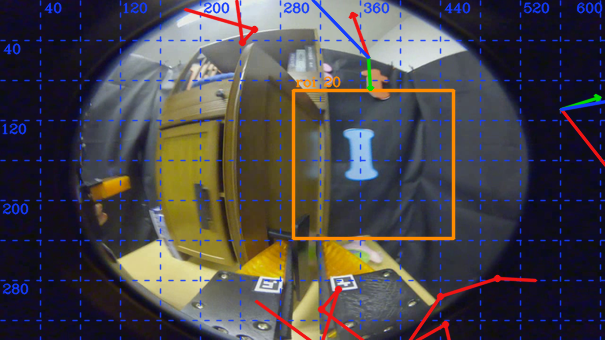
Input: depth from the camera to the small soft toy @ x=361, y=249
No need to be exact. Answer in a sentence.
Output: That's 429mm.
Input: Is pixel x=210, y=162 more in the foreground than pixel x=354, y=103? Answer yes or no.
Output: yes
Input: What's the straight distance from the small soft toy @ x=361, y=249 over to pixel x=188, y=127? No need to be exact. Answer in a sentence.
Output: They're about 686mm apart.
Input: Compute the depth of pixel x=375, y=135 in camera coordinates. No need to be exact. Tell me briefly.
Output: Somewhere near 662mm.
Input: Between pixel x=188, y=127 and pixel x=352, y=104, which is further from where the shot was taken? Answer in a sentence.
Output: Pixel x=352, y=104 is farther.
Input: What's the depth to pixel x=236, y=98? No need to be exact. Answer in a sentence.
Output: The camera is 107mm from pixel x=236, y=98.
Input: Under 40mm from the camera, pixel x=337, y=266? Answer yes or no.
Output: no
